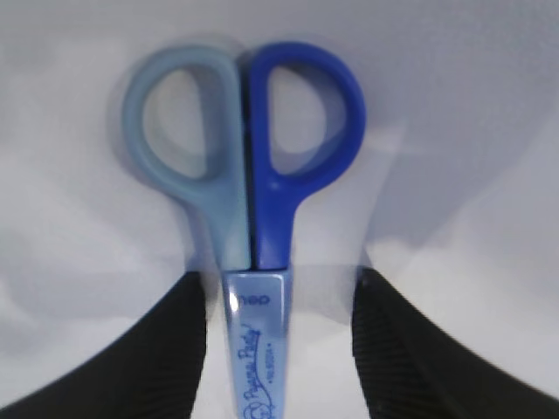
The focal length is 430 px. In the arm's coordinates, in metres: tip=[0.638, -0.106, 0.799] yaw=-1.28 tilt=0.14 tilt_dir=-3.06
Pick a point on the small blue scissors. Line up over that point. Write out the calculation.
Small blue scissors: pixel (249, 202)
Going straight down, the gripper lands at: (277, 282)
Gap right in the image ≈ -0.007 m
Gap up in the image ≈ 0.029 m
Image right, in the arm's axes = (cos(yaw), sin(yaw)) = (cos(-1.28), sin(-1.28)) = (0.287, -0.958)
Image up, in the arm's axes = (-sin(yaw), cos(yaw)) = (0.958, 0.287)
Move = gap right * image right + gap up * image up = -0.007 * (0.287, -0.958) + 0.029 * (0.958, 0.287) = (0.026, 0.015) m
New position = tip + move = (0.638, -0.106) + (0.026, 0.015) = (0.664, -0.091) m
Distance to move = sqrt(0.026^2 + 0.015^2) = 0.030 m
Already lined up (within 0.02 m)? 0.030 >= 0.02, so no
